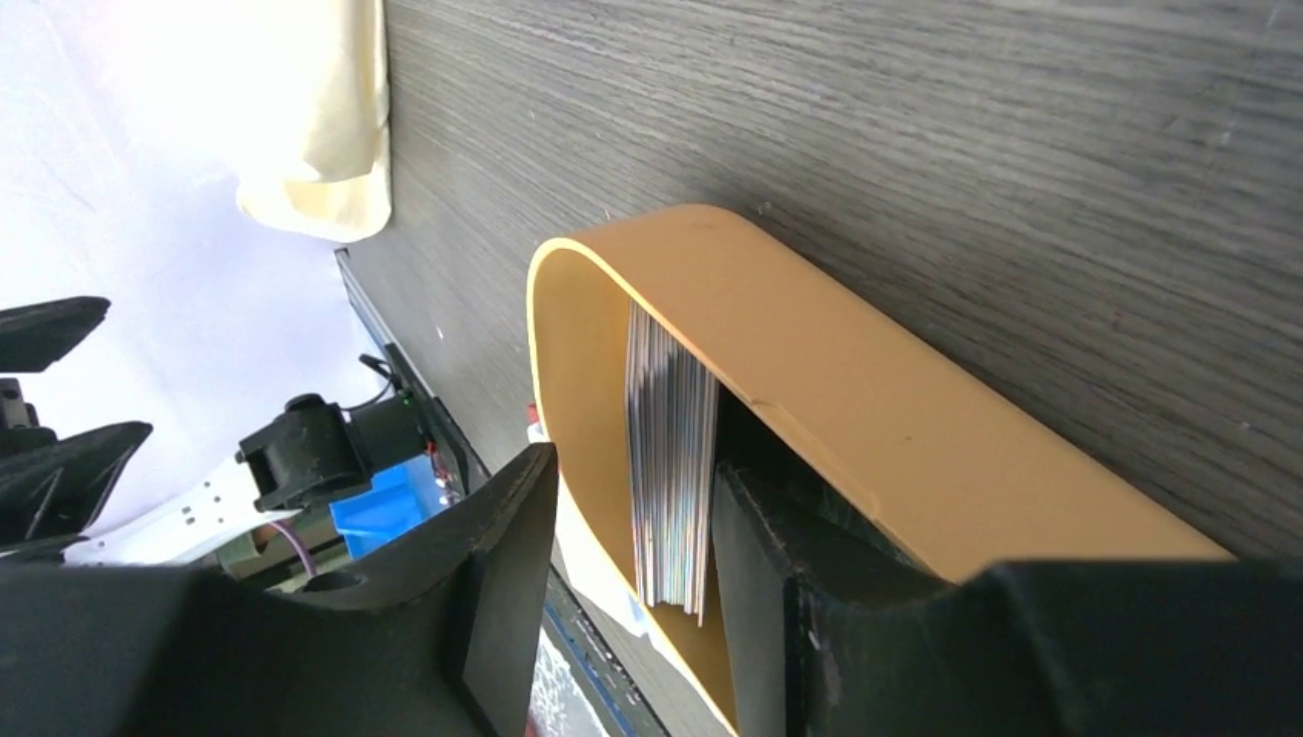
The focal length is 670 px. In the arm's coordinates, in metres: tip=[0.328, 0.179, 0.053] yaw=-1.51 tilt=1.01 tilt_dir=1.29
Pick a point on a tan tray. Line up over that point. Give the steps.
Tan tray: pixel (979, 490)
Spot straight below the gripper: (643, 451)
Offset right in the picture ≈ 0.066 m
Offset up in the picture ≈ 0.033 m, ignoring height (the point only appears below the landing spot because of the viewpoint)
Picture right, in the arm's axes = (cos(yaw), sin(yaw)) = (cos(-1.51), sin(-1.51)) = (0.061, -0.998)
Picture up, in the arm's axes = (-sin(yaw), cos(yaw)) = (0.998, 0.061)
Move = offset right × picture right + offset up × picture up = 0.066 × (0.061, -0.998) + 0.033 × (0.998, 0.061) = (0.037, -0.064) m
Target = tip + move = (0.328, 0.179) + (0.037, -0.064) = (0.365, 0.115) m
Distance to move = √(0.037² + (-0.064)²) = 0.074 m
Lined up before the move (within 0.02 m)? 0.074 ≥ 0.02, so no
